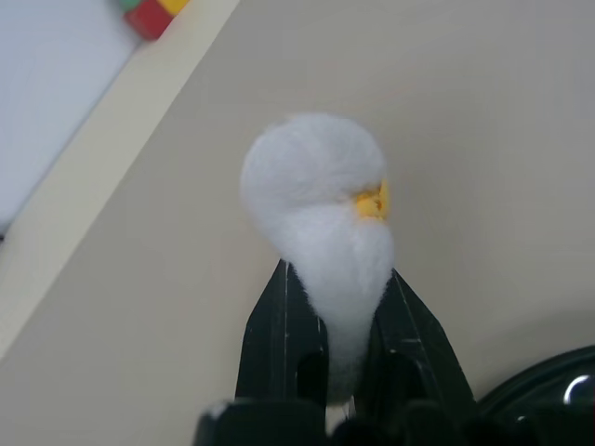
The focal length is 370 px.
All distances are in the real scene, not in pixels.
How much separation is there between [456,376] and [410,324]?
0.036 feet

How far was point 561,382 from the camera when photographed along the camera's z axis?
110 millimetres

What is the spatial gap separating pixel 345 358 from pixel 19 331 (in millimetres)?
354

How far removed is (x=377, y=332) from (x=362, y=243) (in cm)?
1.6

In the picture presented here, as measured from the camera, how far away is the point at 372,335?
0.065 meters

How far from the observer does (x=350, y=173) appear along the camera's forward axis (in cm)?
7.2

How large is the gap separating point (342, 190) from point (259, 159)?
0.020 meters

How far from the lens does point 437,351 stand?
62 mm

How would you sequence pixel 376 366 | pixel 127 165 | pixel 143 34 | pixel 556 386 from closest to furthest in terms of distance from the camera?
1. pixel 376 366
2. pixel 556 386
3. pixel 127 165
4. pixel 143 34

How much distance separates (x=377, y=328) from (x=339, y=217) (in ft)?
0.069

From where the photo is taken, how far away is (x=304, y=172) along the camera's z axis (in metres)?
0.073

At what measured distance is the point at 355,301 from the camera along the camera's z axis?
65mm

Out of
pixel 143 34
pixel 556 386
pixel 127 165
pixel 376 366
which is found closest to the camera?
pixel 376 366

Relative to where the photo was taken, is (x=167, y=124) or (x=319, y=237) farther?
(x=167, y=124)

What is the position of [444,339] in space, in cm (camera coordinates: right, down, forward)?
(2.6, 2.1, 6.5)

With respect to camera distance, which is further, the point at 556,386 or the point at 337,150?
the point at 556,386

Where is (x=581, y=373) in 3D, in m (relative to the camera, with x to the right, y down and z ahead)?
(0.085, 0.045, 0.109)

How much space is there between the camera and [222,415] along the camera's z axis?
5.2 cm

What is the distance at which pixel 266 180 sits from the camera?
0.076 metres

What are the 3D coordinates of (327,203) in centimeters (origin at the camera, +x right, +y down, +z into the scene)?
(0.6, -0.4, 7.1)

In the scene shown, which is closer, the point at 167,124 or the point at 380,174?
the point at 380,174

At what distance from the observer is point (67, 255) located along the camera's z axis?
0.328 m

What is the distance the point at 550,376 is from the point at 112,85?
1.857 feet
